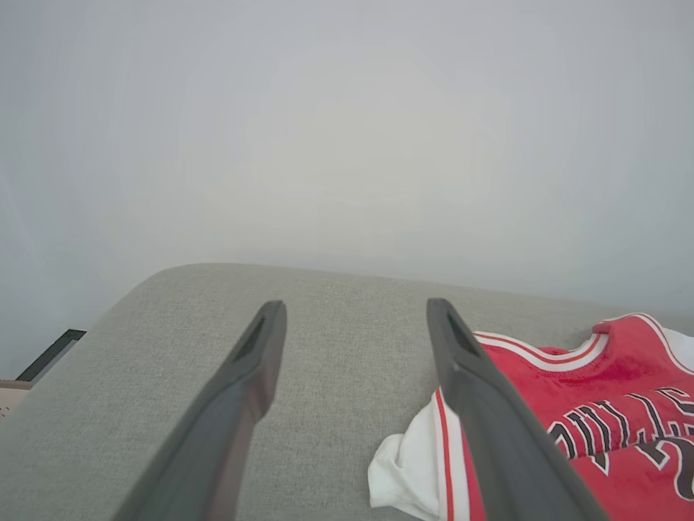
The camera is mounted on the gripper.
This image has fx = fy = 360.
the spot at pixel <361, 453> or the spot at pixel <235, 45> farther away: spot at pixel <235, 45>
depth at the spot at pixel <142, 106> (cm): 52.4
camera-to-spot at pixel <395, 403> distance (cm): 29.4
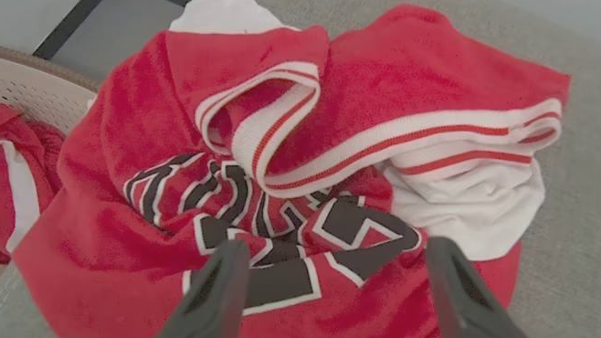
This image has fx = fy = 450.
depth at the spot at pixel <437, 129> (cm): 18.1
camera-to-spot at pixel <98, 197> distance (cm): 20.7
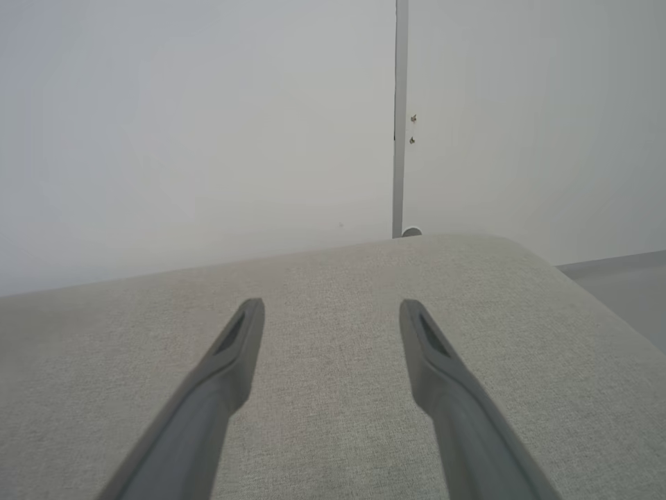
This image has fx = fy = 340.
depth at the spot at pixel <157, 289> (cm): 40.0
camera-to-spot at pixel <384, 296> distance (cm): 35.8
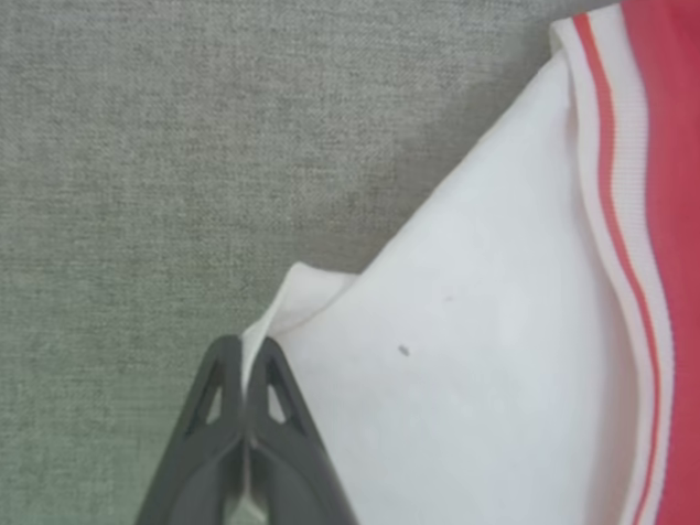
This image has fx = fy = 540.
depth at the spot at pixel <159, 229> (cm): 14.3
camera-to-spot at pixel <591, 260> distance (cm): 13.9
